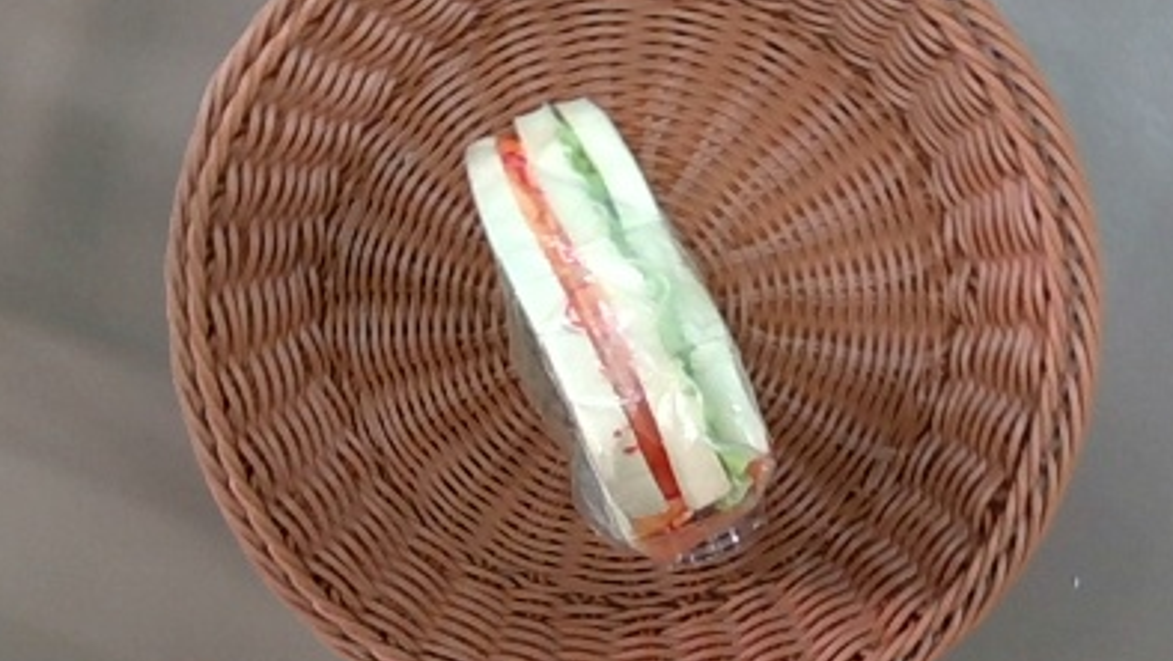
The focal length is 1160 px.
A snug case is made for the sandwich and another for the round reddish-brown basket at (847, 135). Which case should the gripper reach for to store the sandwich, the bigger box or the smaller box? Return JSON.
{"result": "the smaller box"}

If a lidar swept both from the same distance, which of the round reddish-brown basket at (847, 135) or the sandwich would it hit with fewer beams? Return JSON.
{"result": "the sandwich"}

